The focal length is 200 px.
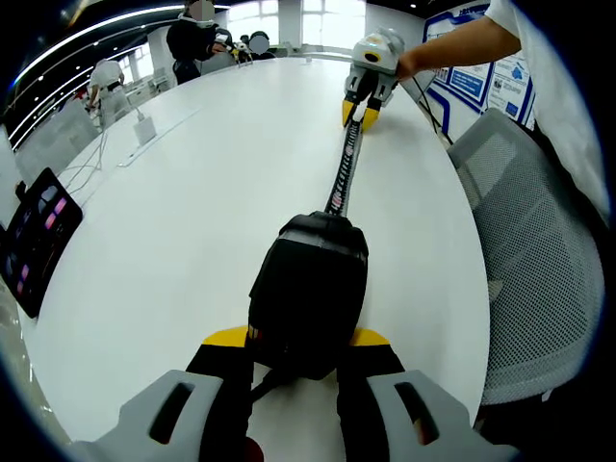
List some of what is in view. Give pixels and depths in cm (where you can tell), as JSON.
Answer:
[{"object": "case", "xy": [308, 289], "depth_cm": 6.6}, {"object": "dark tablet", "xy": [34, 236]}]

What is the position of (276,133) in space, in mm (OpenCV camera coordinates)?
(-42, -164, 300)

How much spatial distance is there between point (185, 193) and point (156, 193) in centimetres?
5.2

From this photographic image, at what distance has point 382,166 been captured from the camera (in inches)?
10.03

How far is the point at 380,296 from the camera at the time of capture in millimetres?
150

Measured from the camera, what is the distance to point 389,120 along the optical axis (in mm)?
369

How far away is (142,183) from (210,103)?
344 mm

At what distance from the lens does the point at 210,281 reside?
153 mm

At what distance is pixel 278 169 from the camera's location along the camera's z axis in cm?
24.0

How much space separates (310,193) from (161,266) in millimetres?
171

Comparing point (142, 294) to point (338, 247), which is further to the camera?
point (142, 294)

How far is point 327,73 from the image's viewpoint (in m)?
0.703

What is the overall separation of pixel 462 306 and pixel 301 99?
510 mm

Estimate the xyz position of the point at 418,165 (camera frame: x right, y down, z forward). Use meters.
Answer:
(0.180, -0.108, 0.267)

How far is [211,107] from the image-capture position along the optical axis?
406 mm

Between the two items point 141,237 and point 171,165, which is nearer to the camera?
point 141,237

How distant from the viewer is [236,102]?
1.363 ft

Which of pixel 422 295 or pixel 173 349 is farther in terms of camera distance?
pixel 422 295
